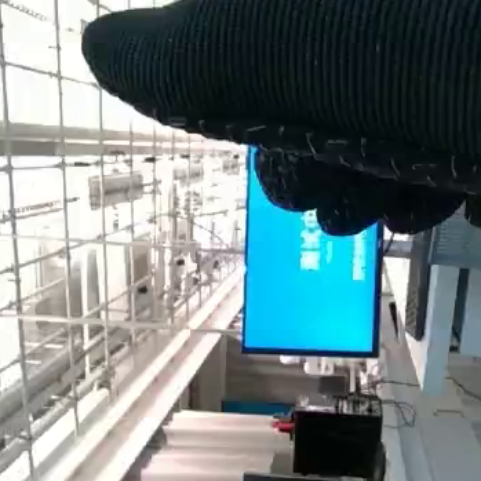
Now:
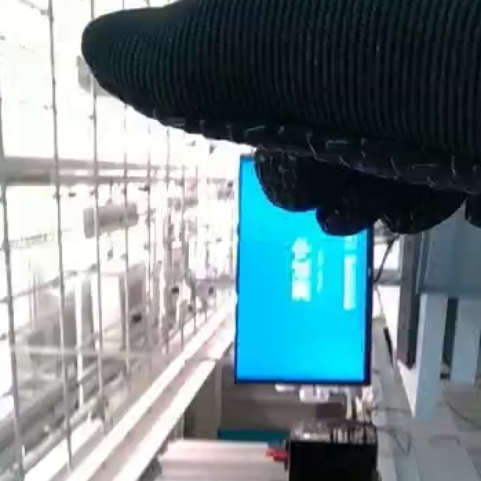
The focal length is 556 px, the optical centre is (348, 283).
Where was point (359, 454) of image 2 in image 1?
[364, 425]
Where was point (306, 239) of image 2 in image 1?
hidden
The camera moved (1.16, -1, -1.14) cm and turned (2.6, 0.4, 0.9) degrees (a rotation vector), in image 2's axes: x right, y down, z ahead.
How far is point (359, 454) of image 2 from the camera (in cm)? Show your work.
Same point in image 1: (364, 425)
Lens distortion: small
Without the rotation = (364, 425) rotated by (-2.6, -0.4, -0.9) degrees = (363, 452)
Shift in x = 363 - 359 = 4 px, too small to triangulate
Estimated depth ≈ 211.4 cm
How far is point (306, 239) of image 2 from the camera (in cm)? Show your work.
Same point in image 1: hidden, so can't triangulate
Estimated depth ≈ 135.4 cm
